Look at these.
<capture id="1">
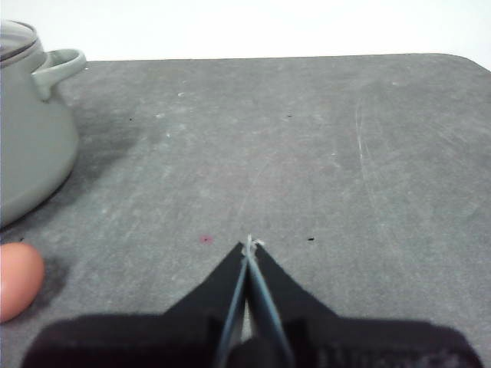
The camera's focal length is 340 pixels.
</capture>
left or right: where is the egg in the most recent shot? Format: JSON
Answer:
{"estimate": "left"}
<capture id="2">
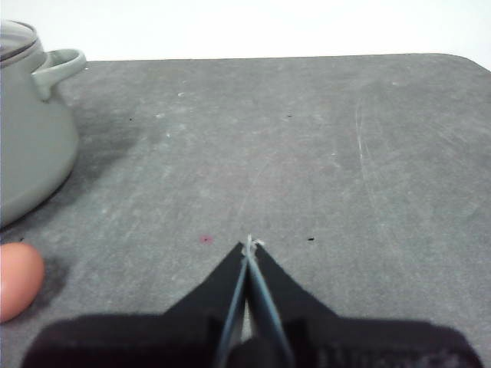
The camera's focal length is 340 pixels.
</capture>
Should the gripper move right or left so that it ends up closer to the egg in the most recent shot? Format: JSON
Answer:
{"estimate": "left"}
